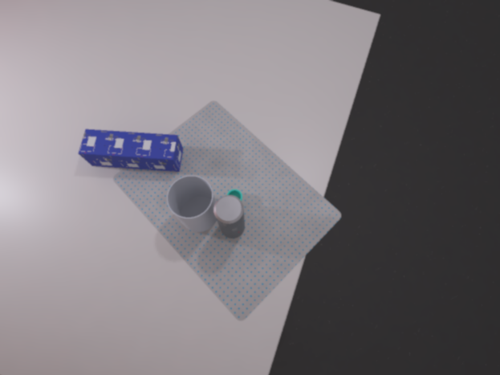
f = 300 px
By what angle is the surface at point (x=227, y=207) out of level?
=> 0 deg
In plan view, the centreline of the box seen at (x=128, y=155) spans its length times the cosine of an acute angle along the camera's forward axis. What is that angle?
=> 86 deg
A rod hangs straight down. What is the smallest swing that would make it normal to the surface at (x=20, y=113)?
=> 0 deg
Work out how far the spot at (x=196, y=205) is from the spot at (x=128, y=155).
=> 17.8 centimeters
